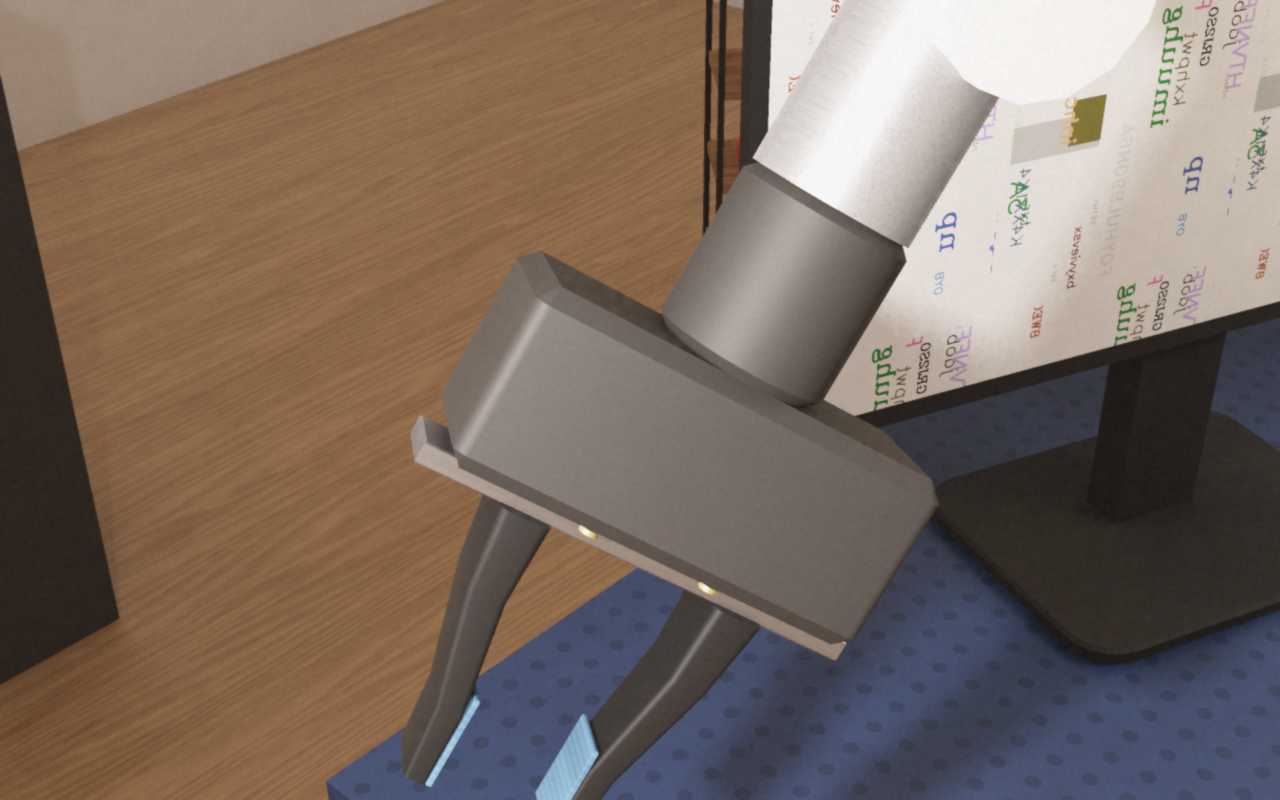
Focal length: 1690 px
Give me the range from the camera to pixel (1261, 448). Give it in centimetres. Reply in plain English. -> The depth is 100.8cm.
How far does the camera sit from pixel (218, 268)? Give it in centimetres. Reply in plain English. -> Approximately 326.4cm.
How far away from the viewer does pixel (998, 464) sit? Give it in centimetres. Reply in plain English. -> 99.6cm or so.
